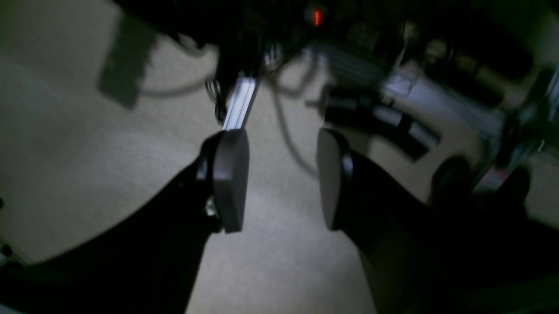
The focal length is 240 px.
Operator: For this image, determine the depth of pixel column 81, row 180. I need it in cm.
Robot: It's about 27 cm away.
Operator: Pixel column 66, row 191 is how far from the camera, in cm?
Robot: It's roughly 28 cm from the lens.
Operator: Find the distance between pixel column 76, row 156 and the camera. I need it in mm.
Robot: Close to 254 mm.
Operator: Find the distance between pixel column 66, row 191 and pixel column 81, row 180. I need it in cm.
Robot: My estimate is 3 cm.
